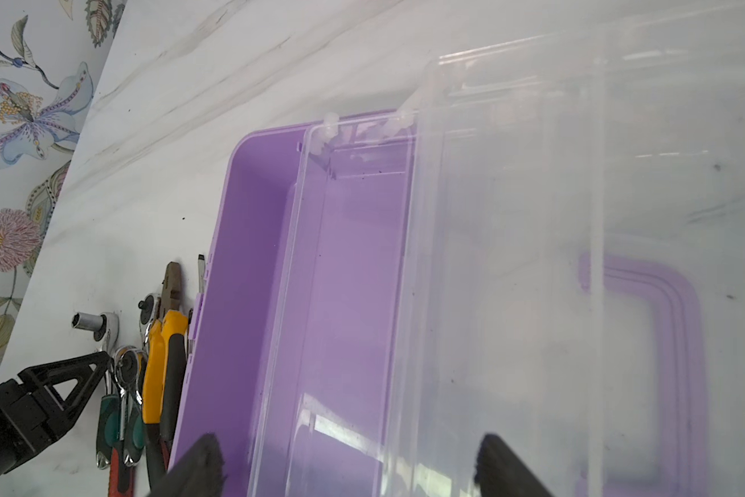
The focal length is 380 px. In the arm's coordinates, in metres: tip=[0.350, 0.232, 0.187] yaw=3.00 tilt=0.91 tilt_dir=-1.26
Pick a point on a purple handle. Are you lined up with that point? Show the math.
Purple handle: pixel (671, 392)
Spot straight below the gripper: (478, 410)
Error right in the image ≈ 0.098 m
Error up in the image ≈ 0.010 m
Image right, in the arm's axes = (cos(yaw), sin(yaw)) = (cos(3.00), sin(3.00)) = (-0.990, 0.141)
Image up, in the arm's axes = (-sin(yaw), cos(yaw)) = (-0.141, -0.990)
Move = error right × image right + error up × image up = 0.098 × (-0.990, 0.141) + 0.010 × (-0.141, -0.990) = (-0.098, 0.004) m
Target = tip + move = (0.350, 0.232) + (-0.098, 0.004) = (0.252, 0.236) m
Distance to move = √((-0.098)² + 0.004²) = 0.098 m
Lined up (within 0.02 m)? 0.098 ≥ 0.02, so no
